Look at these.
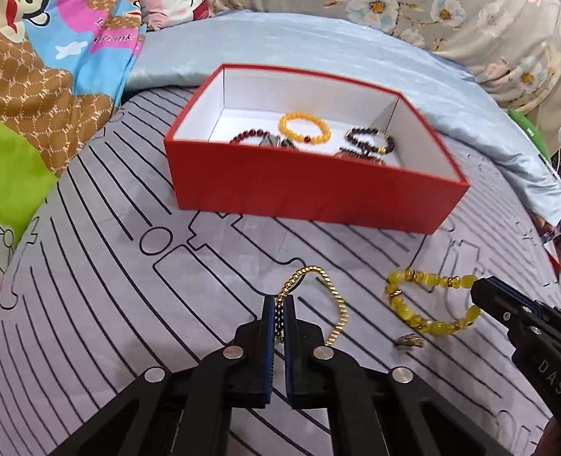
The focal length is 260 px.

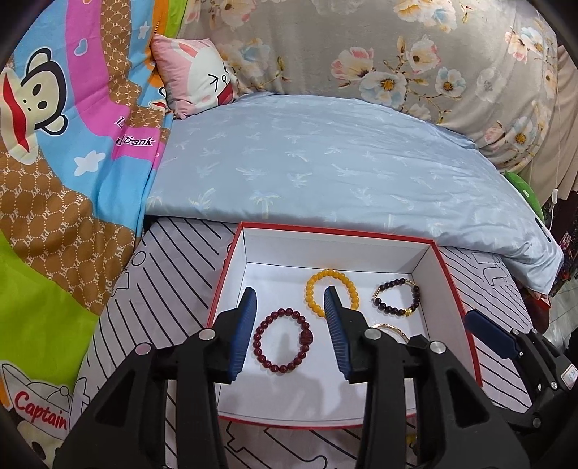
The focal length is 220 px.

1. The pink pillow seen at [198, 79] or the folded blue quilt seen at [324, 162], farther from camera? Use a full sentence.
Of the pair the pink pillow seen at [198, 79] and the folded blue quilt seen at [324, 162], the one farther out is the pink pillow.
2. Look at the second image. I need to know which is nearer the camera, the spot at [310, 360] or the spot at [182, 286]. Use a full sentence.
Depth-wise, of the spot at [310, 360] and the spot at [182, 286], the nearer is the spot at [310, 360].
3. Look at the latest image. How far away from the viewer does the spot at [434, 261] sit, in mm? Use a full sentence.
The spot at [434, 261] appears at a camera distance of 220 mm.
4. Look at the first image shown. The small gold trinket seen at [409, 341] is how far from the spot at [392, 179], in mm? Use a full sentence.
Going straight from the spot at [392, 179] to the small gold trinket seen at [409, 341] covers 108 mm.
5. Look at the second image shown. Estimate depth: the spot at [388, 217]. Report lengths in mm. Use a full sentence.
The spot at [388, 217] is at a depth of 295 mm.
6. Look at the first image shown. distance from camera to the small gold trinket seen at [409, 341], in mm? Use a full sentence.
The small gold trinket seen at [409, 341] sits 138 mm from the camera.
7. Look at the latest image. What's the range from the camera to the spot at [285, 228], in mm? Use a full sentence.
From the look of it, the spot at [285, 228] is 228 mm from the camera.
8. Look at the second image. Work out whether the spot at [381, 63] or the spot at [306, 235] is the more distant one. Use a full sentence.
Between the spot at [381, 63] and the spot at [306, 235], the greater distance from the camera belongs to the spot at [381, 63].
